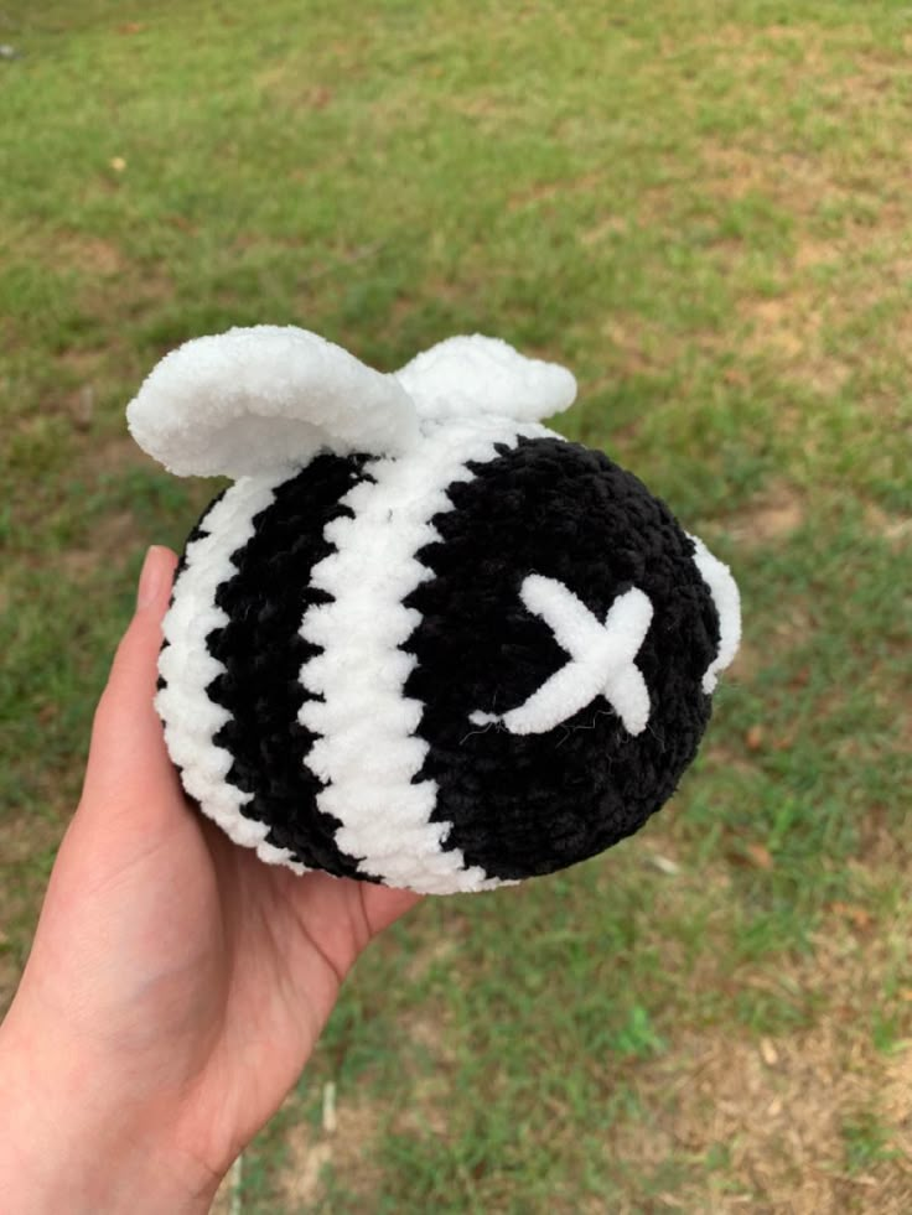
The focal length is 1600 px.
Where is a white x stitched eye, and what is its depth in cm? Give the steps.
Pixel: (585, 660)
Endpoints: (542, 733), (632, 587)
Apparent span = sqrt((632 - 542)**2 + (733 - 587)**2) = 172 px
Physical span ~ 3.8 cm
Distance = focal length * physical span / apparent span = 1600 * 3.8 / 172 = 35.3 cm
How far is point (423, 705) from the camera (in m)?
0.353
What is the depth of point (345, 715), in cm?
35.2
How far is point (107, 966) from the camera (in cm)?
41.5
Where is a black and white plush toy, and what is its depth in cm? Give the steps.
Pixel: (420, 613)
Endpoints: (153, 375), (648, 816)
Apparent span = sqrt((648 - 153)**2 + (816 - 375)**2) = 663 px
Physical span ~ 15.0 cm
Distance = focal length * physical span / apparent span = 1600 * 15.0 / 663 = 36.2 cm
